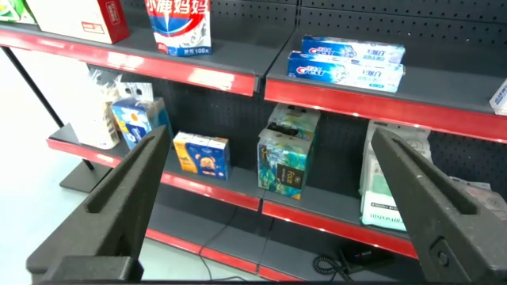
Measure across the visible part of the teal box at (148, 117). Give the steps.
True size ≈ 15.1 cm
Edges: (119, 126), (167, 112)
Apparent size = √((167 − 119)² + (126 − 112)²) = 50 px
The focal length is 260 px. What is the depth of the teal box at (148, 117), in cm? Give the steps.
Depth = focal length × true size ÷ apparent size = 260 × 15.1 ÷ 50 = 78.5 cm
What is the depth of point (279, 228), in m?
1.07
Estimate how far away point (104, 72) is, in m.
0.85
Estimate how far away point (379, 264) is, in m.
0.95
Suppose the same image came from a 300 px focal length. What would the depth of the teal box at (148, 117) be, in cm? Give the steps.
Depth = focal length × true size ÷ apparent size = 300 × 15.1 ÷ 50 = 90.6 cm
